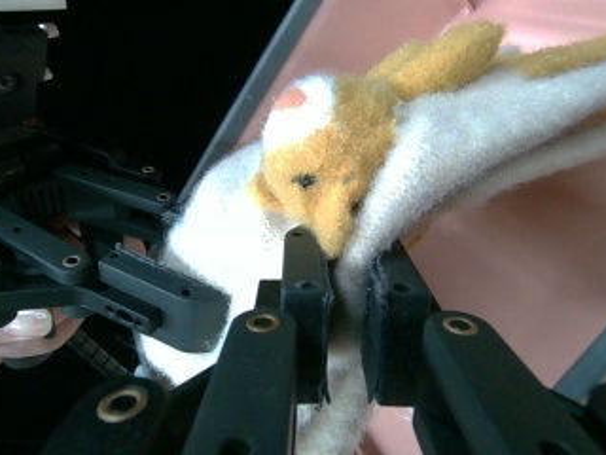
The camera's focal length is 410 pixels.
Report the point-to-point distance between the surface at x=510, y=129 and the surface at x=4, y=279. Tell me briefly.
Just about 0.137 m.
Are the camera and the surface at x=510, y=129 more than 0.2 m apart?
no
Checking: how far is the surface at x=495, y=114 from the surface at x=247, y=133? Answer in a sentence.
It's about 0.149 m.
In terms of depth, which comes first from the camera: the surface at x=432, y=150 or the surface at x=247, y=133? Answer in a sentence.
The nearer one is the surface at x=432, y=150.
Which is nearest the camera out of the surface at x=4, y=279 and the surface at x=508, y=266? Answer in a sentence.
The surface at x=4, y=279 is closer.
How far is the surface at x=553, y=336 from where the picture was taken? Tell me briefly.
0.158 m, roughly.
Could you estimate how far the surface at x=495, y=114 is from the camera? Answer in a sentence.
I'd estimate 0.093 m.
